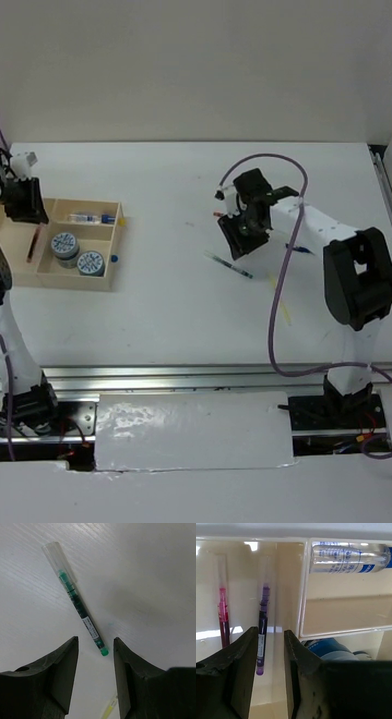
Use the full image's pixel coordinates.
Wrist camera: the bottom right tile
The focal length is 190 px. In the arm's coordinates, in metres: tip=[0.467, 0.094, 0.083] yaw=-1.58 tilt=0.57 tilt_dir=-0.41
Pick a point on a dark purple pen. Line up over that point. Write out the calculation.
Dark purple pen: pixel (263, 633)
Where the gripper would land: (258, 607)
Error right in the image ≈ 0.003 m
Error up in the image ≈ -0.030 m
Image right, in the arm's axes = (cos(yaw), sin(yaw)) = (cos(-1.58), sin(-1.58)) = (-0.009, -1.000)
Image up, in the arm's axes = (-sin(yaw), cos(yaw)) = (1.000, -0.009)
Move = error right × image right + error up × image up = 0.003 × (-0.009, -1.000) + (-0.030) × (1.000, -0.009) = (-0.030, -0.003) m
New position = tip + move = (0.467, 0.094) + (-0.030, -0.003) = (0.437, 0.091) m
Length of the move = √((-0.030)² + (-0.003)²) = 0.030 m
Lined up to begin with (within 0.02 m)? 0.030 ≥ 0.02, so no
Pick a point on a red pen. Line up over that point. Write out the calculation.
Red pen: pixel (224, 623)
Where the gripper would land: (258, 607)
Error right in the image ≈ -0.037 m
Error up in the image ≈ -0.014 m
Image right, in the arm's axes = (cos(yaw), sin(yaw)) = (cos(-1.58), sin(-1.58)) = (-0.009, -1.000)
Image up, in the arm's axes = (-sin(yaw), cos(yaw)) = (1.000, -0.009)
Move = error right × image right + error up × image up = -0.037 × (-0.009, -1.000) + (-0.014) × (1.000, -0.009) = (-0.014, 0.037) m
New position = tip + move = (0.467, 0.094) + (-0.014, 0.037) = (0.453, 0.131) m
Length of the move = √((-0.014)² + 0.037²) = 0.040 m
Lined up to begin with (within 0.02 m)? 0.040 ≥ 0.02, so no
